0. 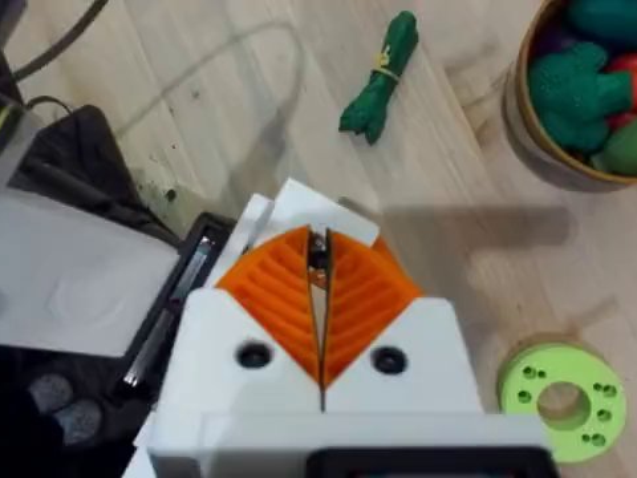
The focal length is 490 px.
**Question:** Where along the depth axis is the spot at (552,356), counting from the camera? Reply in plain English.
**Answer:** Judging by eye, the spot at (552,356) is 14 in from the camera.

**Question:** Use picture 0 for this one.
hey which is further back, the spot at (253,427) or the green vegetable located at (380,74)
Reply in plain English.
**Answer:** Of the spot at (253,427) and the green vegetable located at (380,74), the one farther from the camera is the green vegetable located at (380,74).

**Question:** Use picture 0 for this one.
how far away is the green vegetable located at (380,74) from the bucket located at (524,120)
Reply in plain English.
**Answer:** The bucket located at (524,120) and the green vegetable located at (380,74) are 5 in apart.

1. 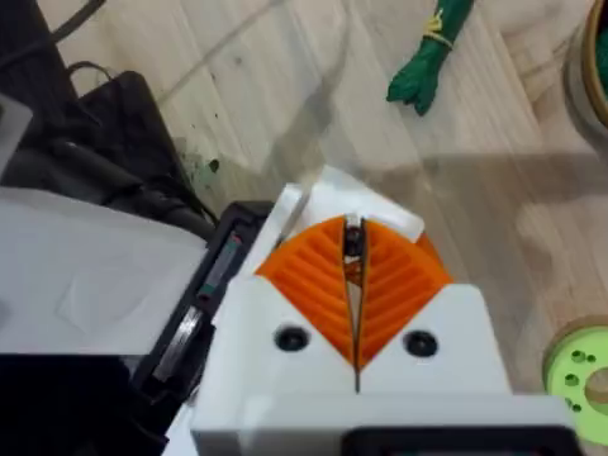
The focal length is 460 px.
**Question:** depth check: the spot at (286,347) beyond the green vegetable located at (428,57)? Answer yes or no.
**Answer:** No.

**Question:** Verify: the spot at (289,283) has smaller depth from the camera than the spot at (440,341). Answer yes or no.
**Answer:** No.

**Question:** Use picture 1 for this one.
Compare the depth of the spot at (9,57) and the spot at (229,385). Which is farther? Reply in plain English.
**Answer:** Of the two, the spot at (9,57) and the spot at (229,385), the farther is the spot at (9,57).

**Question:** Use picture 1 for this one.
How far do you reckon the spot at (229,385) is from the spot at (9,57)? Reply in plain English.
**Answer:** A straight line from the spot at (229,385) to the spot at (9,57) would be 19 in long.

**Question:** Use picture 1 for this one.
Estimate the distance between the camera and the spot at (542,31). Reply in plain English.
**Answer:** The spot at (542,31) appears at a camera distance of 13 in.

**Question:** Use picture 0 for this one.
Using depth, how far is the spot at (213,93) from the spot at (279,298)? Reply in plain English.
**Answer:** distance from the spot at (213,93) to the spot at (279,298) is roughly 13 in

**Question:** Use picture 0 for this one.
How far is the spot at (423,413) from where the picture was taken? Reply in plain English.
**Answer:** Judging by eye, the spot at (423,413) is 4 in from the camera.

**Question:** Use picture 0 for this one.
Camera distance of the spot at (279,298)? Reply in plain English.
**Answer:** Along the camera's viewing axis, the spot at (279,298) is 5 in out.

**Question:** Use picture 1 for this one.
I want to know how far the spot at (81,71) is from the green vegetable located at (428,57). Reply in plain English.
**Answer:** Between the spot at (81,71) and the green vegetable located at (428,57), the distance is 13 in.

